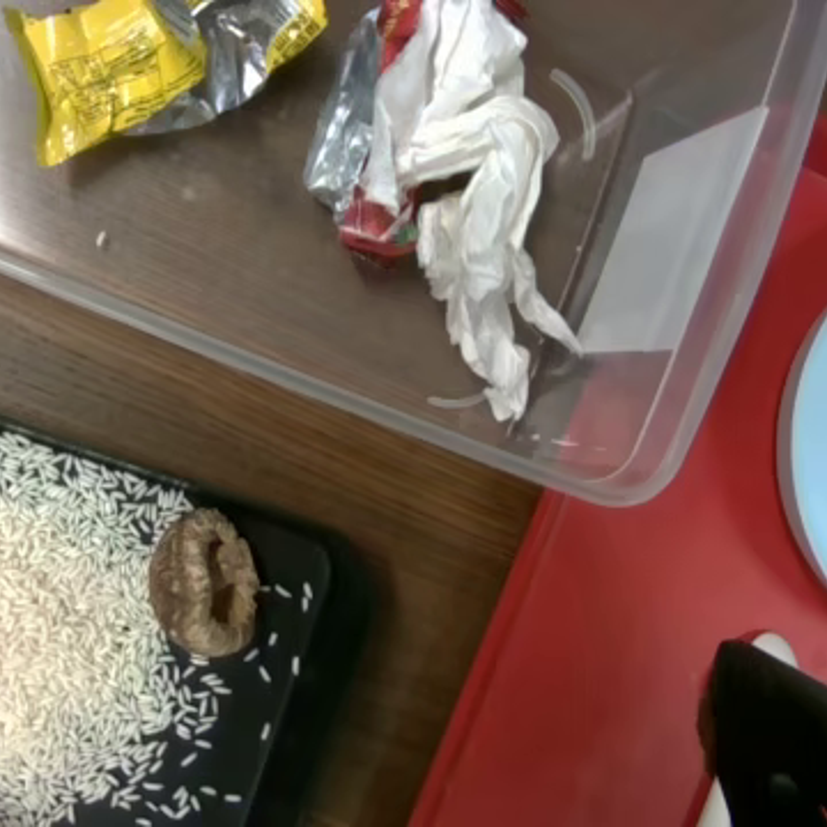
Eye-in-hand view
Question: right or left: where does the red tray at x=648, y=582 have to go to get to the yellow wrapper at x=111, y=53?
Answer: left

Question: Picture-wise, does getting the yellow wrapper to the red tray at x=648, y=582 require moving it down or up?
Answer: down

